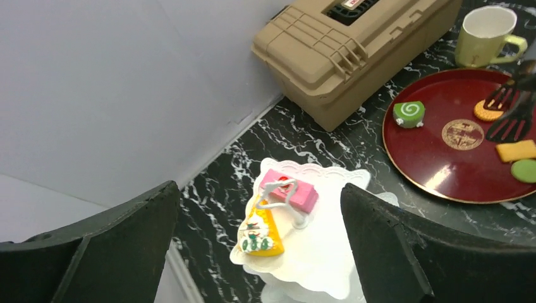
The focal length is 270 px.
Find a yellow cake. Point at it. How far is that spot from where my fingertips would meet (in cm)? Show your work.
Where the fingertips would meet: pixel (258, 186), depth ≈ 14.9 cm
Yellow cake: pixel (259, 240), depth ≈ 31.0 cm
Ahead = object depth - fingertip depth = 31.0 - 14.9 = 16.1 cm
Right of the fingertips ≈ -0.2 cm
Down from the fingertips ≈ 8.0 cm
Total distance = √(ahead² + right² + down²) = √(16.1² + (-0.2)² + 8.0²) = 18.0 cm
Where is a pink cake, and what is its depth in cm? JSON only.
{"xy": [304, 198], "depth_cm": 32.0}
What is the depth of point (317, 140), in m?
0.669
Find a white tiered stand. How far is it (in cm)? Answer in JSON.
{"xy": [310, 274], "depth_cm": 30.2}
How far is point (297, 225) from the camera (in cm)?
33.7
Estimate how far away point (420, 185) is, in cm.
51.8
